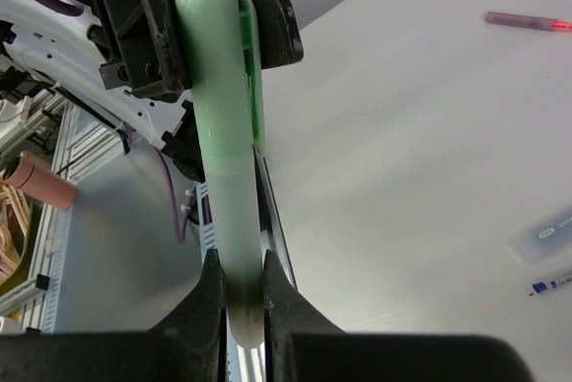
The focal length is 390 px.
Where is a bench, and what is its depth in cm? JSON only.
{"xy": [414, 167], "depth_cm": 43.4}
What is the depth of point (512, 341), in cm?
31.4
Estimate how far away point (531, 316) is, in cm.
31.5
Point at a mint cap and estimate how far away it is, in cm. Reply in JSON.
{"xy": [222, 49], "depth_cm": 8.3}
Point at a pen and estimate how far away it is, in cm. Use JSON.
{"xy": [235, 207], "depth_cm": 10.3}
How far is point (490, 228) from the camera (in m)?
0.361
